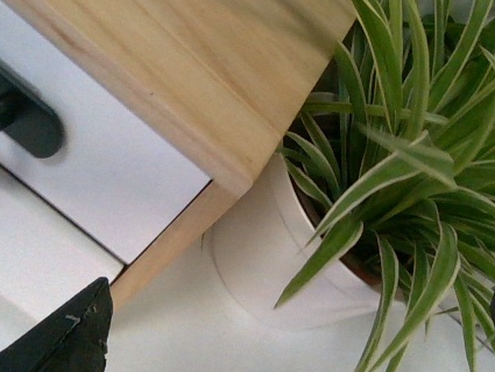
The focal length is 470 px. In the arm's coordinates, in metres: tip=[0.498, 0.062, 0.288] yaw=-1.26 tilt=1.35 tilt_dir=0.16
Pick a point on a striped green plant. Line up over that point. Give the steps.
Striped green plant: pixel (442, 133)
Spot straight below the gripper: (216, 344)
Error right in the image ≈ 0.124 m
Error up in the image ≈ 0.149 m
Image right, in the arm's axes = (cos(yaw), sin(yaw)) = (cos(-1.26), sin(-1.26)) = (0.306, -0.952)
Image up, in the arm's axes = (-sin(yaw), cos(yaw)) = (0.952, 0.306)
Move = error right × image right + error up × image up = 0.124 × (0.306, -0.952) + 0.149 × (0.952, 0.306) = (0.180, -0.072) m
New position = tip + move = (0.498, 0.062) + (0.180, -0.072) = (0.678, -0.010) m
Distance to move = √(0.180² + (-0.072)²) = 0.194 m
Lined up before the move (within 0.02 m)? 0.194 ≥ 0.02, so no
